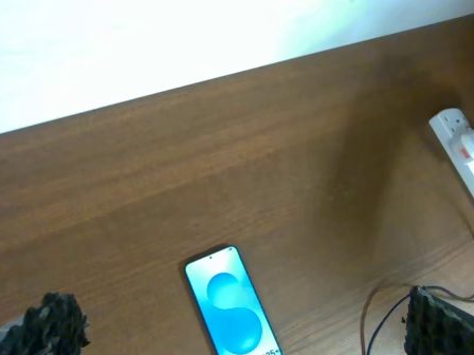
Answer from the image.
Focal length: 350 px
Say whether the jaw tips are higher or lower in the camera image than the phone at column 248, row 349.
Higher.

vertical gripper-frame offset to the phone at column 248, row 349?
Down 29.0 centimeters.

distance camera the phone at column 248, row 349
Approx. 42.4 centimeters.

